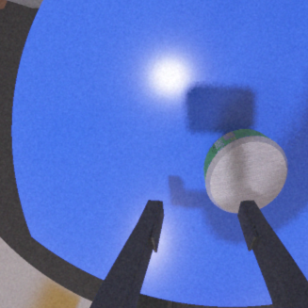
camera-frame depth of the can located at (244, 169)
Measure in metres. 0.127 m
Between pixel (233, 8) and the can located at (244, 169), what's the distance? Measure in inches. 6.3 in
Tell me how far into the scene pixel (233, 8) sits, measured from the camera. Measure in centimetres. 10.4 cm
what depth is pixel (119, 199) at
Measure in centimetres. 21.2 cm
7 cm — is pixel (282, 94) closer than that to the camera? no
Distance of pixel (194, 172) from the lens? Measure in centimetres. 17.6 cm
